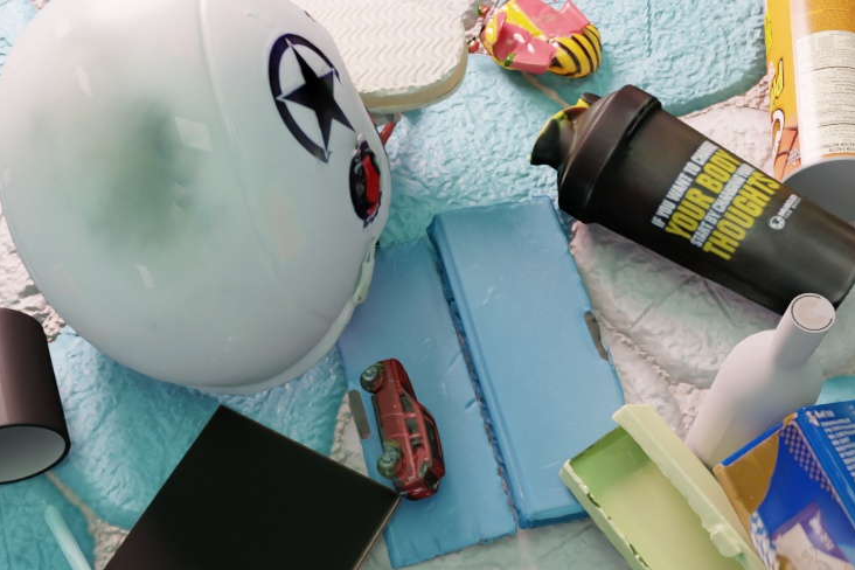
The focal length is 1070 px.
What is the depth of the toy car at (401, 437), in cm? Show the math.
Opposite edges: (389, 359), (418, 500)
Real size ≈ 8.9 cm
Size in the image = √((418 − 389)² + (500 − 359)²) = 144 px
Distance from the camera = focal length × real size ÷ size in the image = 1070 × 8.9 ÷ 144 = 66.1 cm
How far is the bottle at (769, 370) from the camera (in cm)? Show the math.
Opposite edges: (684, 439), (835, 318)
Real size ≈ 10.7 cm
Size in the image = √((835 − 684)² + (439 − 318)²) = 193 px
Distance from the camera = focal length × real size ÷ size in the image = 1070 × 10.7 ÷ 193 = 59.3 cm
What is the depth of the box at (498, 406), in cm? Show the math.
Opposite edges: (441, 213), (531, 528)
Real size ≈ 21.3 cm
Size in the image = √((531 − 441)² + (528 − 213)²) = 328 px
Distance from the camera = focal length × real size ÷ size in the image = 1070 × 21.3 ÷ 328 = 69.5 cm
